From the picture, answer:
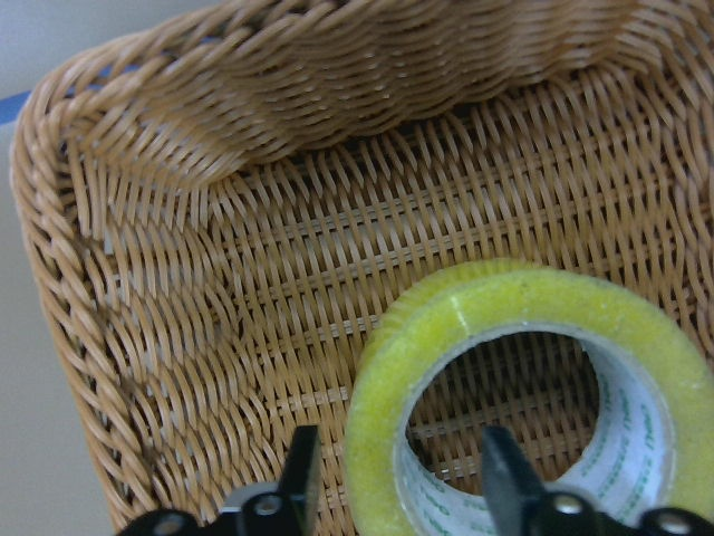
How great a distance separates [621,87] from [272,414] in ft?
0.652

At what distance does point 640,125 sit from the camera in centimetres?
20.7

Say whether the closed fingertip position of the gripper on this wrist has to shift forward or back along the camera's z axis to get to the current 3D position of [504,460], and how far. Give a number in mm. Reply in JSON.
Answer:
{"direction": "back", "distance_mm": 26}

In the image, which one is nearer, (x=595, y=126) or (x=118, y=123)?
(x=118, y=123)

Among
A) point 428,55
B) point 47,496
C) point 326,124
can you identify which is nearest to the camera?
point 428,55

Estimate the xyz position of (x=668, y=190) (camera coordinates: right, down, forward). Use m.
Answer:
(0.125, -0.031, 0.210)

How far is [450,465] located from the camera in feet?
0.736

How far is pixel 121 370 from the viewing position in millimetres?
182

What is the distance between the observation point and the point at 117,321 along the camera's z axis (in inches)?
7.24

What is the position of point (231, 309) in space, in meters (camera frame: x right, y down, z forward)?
(-0.056, 0.018, 0.220)

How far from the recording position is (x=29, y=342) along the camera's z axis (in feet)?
0.789

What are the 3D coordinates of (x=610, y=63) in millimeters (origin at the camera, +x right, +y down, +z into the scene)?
(98, -80, 202)

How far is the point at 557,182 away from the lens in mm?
211

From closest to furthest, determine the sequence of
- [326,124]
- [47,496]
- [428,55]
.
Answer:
[428,55] → [326,124] → [47,496]

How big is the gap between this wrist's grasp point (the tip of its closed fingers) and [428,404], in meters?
0.065

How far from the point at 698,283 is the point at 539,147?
0.086 meters

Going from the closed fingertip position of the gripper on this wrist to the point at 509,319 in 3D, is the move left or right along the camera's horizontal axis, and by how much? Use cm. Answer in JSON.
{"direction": "right", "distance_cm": 3.5}

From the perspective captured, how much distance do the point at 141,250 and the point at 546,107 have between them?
169 millimetres

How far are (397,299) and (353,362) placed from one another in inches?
1.42

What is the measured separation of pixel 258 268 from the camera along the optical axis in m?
0.220

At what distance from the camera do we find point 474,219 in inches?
8.40

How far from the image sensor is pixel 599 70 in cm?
20.5

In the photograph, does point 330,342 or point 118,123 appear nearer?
point 118,123

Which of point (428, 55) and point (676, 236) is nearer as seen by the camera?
point (428, 55)

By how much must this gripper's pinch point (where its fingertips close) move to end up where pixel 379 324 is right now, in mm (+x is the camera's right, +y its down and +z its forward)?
(-5, -36, 45)

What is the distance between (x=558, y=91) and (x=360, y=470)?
0.164 m

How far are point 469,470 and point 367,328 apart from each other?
7.6 centimetres
